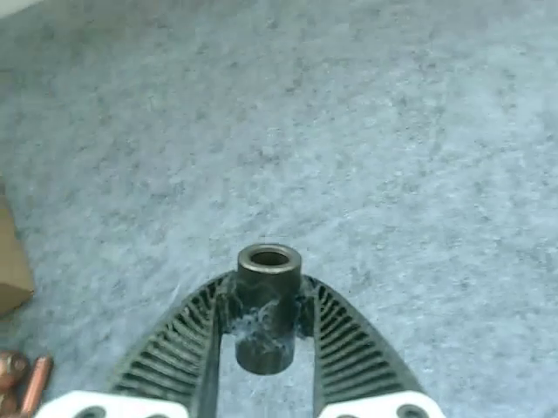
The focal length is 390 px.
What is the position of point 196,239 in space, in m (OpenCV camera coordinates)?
(-0.056, 0.018, 0.237)

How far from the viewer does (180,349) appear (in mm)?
89

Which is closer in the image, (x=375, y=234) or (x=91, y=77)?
(x=375, y=234)

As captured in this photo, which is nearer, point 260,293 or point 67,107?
point 260,293

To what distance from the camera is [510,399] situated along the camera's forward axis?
18.1cm

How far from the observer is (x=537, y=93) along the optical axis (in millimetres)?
240

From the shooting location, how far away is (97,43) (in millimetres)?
315

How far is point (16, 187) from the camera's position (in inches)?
10.79

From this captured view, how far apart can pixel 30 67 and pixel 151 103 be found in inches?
4.76

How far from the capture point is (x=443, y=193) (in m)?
0.224

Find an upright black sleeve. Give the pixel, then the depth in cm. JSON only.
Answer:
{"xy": [266, 304], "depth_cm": 10.6}

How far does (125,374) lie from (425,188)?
0.190 metres

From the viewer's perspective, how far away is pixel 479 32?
264 mm

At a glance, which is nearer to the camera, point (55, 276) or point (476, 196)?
point (476, 196)

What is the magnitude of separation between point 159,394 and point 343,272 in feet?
0.486

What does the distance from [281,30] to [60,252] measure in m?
0.215

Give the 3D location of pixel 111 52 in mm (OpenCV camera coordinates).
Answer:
(-140, -123, 310)

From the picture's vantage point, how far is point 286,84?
10.70 inches
